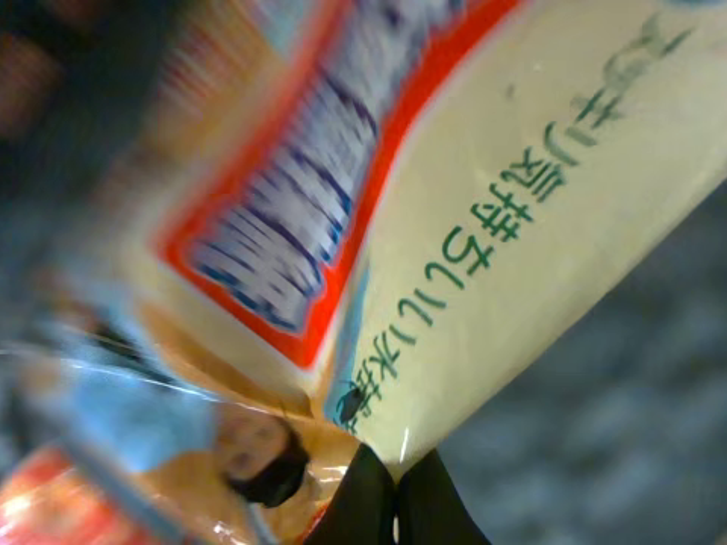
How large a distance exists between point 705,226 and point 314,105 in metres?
0.120

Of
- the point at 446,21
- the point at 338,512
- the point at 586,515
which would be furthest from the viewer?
the point at 586,515

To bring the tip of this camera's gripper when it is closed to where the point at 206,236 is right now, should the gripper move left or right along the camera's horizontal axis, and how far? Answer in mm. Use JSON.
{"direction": "left", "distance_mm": 55}

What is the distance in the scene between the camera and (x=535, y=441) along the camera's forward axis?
6.05 inches

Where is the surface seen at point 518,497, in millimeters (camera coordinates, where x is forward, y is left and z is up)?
(158, -51, -74)

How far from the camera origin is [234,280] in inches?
6.18

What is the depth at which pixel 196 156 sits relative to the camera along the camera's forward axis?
151mm

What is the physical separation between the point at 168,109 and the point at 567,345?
0.139m

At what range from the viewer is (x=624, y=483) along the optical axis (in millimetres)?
152

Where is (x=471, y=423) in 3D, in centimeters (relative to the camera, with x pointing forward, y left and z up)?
(15.6, -3.5, -4.8)

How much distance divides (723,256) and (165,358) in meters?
0.175

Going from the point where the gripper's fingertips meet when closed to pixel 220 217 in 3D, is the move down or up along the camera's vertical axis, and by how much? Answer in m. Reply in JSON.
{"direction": "up", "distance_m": 0.051}

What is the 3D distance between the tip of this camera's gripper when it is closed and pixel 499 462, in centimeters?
7.7

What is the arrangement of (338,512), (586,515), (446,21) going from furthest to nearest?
(586,515), (446,21), (338,512)

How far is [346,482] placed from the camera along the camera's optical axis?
69mm

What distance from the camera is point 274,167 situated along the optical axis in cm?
14.8

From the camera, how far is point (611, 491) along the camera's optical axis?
15.3 centimetres

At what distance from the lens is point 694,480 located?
0.486 feet

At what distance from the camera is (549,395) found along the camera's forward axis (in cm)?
15.1

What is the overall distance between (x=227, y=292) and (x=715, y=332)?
15.1 cm

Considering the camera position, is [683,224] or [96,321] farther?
[96,321]

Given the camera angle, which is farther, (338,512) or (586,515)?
(586,515)

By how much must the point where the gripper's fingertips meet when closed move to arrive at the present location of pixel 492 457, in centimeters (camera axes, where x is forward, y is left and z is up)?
(6.2, -3.6, -2.6)

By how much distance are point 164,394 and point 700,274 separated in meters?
0.171

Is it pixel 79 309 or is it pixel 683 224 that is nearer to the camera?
pixel 683 224

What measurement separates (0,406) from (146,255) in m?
0.077

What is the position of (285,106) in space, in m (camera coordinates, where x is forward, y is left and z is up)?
(0.145, 0.022, 0.048)
